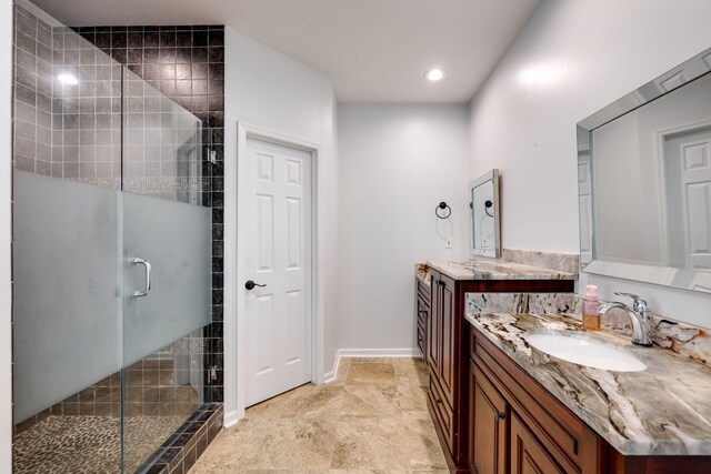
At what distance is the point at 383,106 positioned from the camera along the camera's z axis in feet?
10.3

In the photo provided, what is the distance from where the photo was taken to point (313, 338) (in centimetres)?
255

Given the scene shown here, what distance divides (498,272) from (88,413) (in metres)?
2.09

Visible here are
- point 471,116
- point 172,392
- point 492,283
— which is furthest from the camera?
point 471,116

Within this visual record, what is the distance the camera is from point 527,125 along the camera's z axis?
76.5 inches

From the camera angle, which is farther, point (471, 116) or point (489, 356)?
point (471, 116)

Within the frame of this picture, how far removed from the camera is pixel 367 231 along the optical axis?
315 centimetres

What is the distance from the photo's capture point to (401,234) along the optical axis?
124 inches

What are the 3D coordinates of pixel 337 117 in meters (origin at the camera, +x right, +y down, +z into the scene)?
(-0.19, -1.22, 3.10)

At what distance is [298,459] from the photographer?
1.72 m

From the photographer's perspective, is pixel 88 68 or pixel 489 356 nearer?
pixel 489 356

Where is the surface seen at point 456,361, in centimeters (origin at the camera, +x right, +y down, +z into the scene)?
(50, 62, 153)

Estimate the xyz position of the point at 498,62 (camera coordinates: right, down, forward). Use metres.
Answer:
(1.12, -1.36, 2.38)

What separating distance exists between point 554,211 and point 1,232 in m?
2.11

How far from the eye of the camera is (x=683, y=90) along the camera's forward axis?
939 mm

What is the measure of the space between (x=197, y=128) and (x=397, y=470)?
2.36m

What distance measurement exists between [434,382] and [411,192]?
71.9 inches

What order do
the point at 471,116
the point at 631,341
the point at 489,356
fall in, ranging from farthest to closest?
the point at 471,116
the point at 489,356
the point at 631,341

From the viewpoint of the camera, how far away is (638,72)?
1.12 meters

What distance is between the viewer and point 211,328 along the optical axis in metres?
2.03

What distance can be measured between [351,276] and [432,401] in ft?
4.64

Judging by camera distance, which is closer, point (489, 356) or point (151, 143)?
point (489, 356)

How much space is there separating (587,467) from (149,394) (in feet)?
6.45
